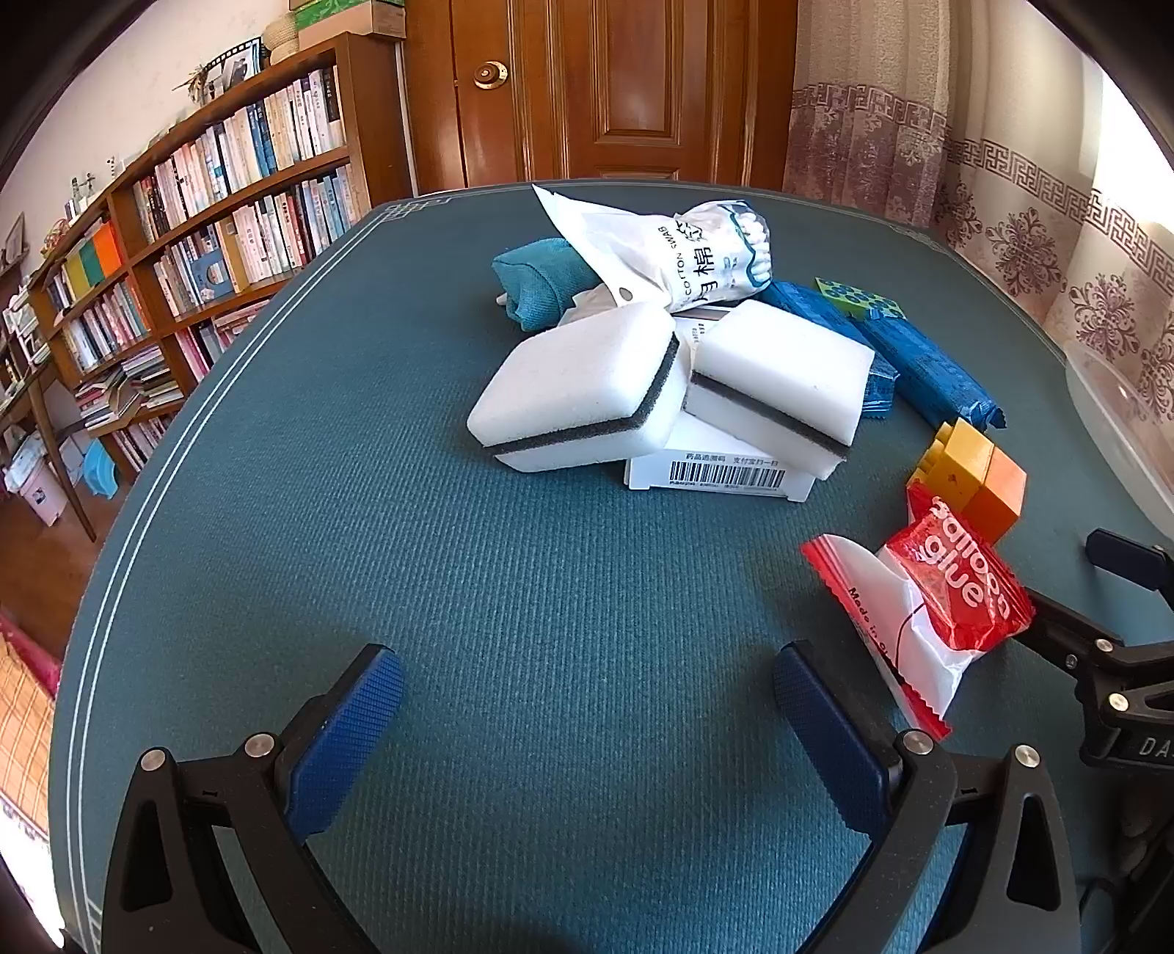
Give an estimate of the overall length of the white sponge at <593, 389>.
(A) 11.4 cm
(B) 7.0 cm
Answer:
(B) 7.0 cm
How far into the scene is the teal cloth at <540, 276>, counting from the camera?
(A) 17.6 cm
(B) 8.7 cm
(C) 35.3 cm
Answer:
(A) 17.6 cm
